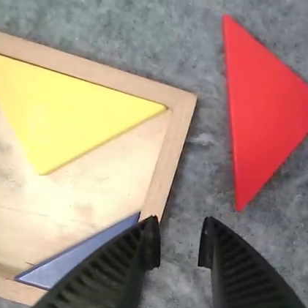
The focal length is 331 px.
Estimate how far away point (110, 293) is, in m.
0.09
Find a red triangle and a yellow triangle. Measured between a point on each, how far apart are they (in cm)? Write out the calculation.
Red triangle: pixel (267, 110), depth ≈ 16.2 cm
Yellow triangle: pixel (55, 117), depth ≈ 16.1 cm
Gap across the image ≈ 10.3 cm
Depth gap = 16.2 - 16.1 = 0.1 cm
Total distance = √(gap across the image² + depth gap²) = √(10.3² + 0.1²) = 10.3 cm
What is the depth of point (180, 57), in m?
0.17
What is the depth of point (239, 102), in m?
0.16
